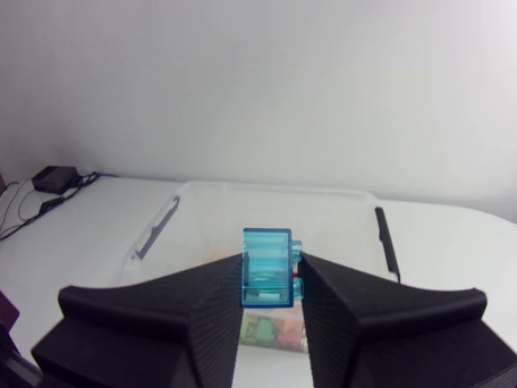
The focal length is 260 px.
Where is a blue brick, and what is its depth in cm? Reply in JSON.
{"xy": [267, 251], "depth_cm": 10.1}
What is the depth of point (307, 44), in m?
0.47
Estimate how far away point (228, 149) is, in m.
0.65
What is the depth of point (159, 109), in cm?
61.8
